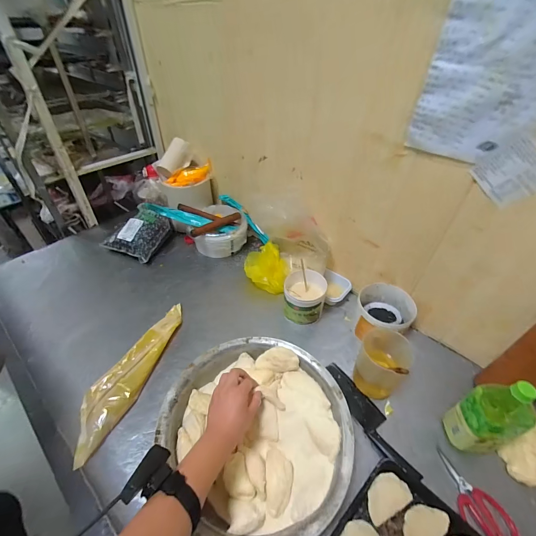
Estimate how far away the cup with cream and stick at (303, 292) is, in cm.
84.6
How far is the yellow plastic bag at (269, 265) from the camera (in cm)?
94.1
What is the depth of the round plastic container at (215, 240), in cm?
109.0
